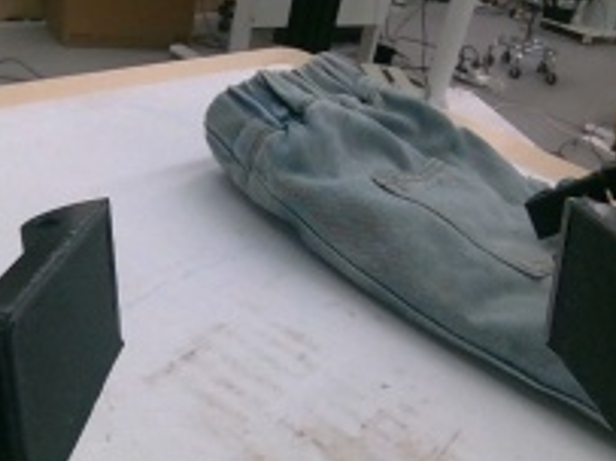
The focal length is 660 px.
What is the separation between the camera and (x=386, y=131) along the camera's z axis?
0.387m

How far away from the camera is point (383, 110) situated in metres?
0.423

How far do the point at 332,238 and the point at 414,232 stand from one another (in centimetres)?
4.0

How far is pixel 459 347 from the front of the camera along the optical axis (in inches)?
11.59

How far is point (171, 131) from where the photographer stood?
17.40 inches

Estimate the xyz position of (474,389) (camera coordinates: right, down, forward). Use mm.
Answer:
(70, 67, 280)

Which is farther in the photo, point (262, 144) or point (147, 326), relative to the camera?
point (262, 144)

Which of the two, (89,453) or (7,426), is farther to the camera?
(89,453)

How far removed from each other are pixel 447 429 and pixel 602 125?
118.68 inches

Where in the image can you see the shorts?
[392, 195]

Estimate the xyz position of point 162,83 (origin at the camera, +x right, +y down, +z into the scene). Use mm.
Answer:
(-117, -117, 521)

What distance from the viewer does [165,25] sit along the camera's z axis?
2.648 m

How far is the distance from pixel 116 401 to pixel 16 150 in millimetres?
205

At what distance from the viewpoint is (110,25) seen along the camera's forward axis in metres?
2.520

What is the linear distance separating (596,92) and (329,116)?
3476 millimetres

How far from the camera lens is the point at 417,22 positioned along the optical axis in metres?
3.527

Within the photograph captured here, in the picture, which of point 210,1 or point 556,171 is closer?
point 556,171

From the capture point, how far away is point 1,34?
2.414m
